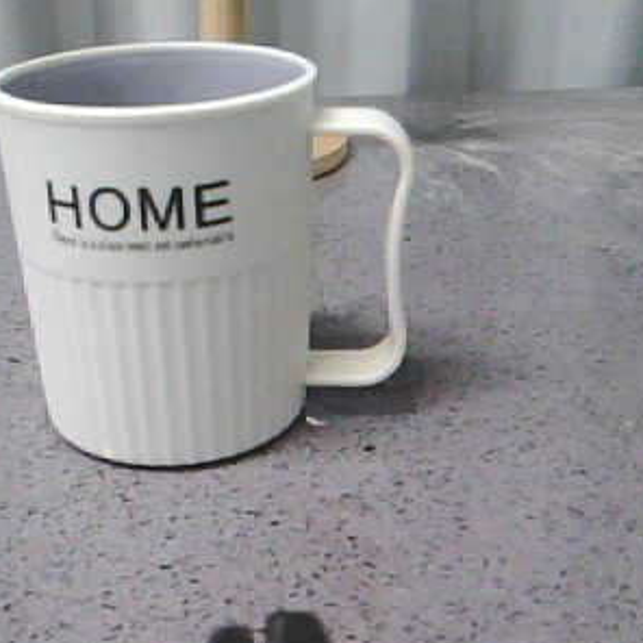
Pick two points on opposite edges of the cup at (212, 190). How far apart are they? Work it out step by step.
Real size ~ 11.6 cm
Edge pixels: (185, 45), (260, 446)
Apparent size = sqrt((260 - 185)**2 + (446 - 45)**2) = 408 px
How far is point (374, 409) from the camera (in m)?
0.317
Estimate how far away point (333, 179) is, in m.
0.512
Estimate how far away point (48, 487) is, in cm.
28.4
